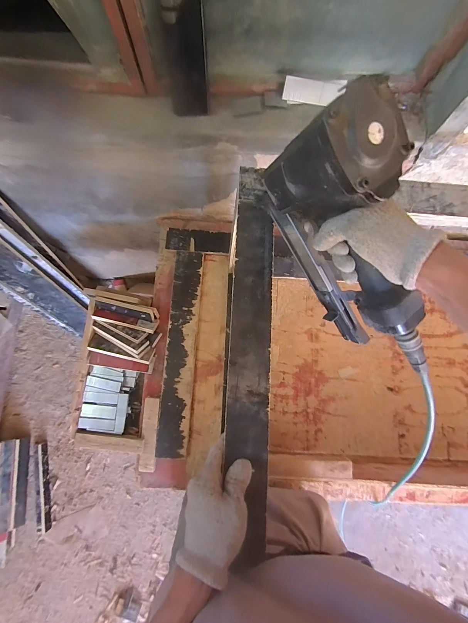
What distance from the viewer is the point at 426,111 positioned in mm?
556

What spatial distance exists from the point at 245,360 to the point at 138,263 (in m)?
1.019

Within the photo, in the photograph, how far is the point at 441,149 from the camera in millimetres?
574

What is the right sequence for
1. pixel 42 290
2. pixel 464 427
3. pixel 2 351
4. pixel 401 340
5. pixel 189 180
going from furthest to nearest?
pixel 2 351, pixel 42 290, pixel 464 427, pixel 189 180, pixel 401 340

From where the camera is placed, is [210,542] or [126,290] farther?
[126,290]

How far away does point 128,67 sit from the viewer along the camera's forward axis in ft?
1.674

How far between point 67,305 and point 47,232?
28.6 centimetres

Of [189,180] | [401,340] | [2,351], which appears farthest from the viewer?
[2,351]

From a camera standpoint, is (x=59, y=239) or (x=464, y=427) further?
(x=59, y=239)

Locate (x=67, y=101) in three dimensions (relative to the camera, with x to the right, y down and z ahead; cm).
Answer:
(-31.9, -40.2, 51.7)

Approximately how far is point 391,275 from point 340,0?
491 millimetres

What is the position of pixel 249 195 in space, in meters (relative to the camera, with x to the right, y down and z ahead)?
(0.026, -0.193, 0.447)

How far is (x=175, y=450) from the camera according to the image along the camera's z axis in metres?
0.742

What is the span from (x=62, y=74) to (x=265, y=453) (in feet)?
2.389

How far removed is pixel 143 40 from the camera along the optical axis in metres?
0.472

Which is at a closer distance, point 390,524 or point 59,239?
point 59,239

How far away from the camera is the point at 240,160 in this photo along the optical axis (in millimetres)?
609

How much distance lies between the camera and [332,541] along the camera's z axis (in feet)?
1.391

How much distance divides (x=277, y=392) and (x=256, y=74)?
765 millimetres

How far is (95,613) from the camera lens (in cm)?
119.5

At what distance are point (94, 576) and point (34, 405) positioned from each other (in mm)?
833

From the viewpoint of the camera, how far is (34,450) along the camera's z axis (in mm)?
1309

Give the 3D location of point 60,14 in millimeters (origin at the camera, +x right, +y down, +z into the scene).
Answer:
(-290, -498, 453)
